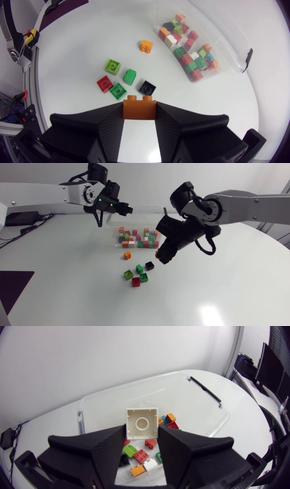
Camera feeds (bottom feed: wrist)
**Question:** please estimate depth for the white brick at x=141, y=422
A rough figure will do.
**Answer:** 101 millimetres

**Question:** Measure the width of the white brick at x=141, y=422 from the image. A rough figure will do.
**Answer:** 31 millimetres

